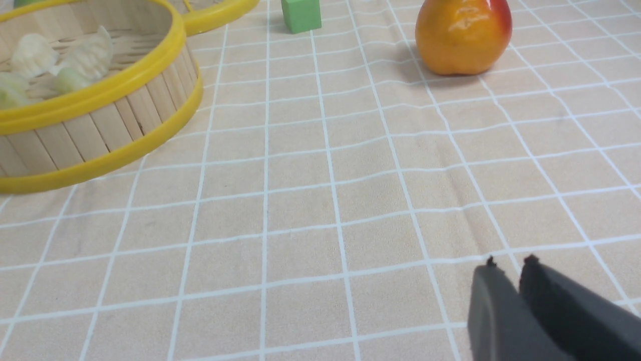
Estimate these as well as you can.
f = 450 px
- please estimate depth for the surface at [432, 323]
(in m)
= 0.237
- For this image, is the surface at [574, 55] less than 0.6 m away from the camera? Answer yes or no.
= Yes
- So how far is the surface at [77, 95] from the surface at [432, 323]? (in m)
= 0.278
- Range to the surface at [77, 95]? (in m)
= 0.318
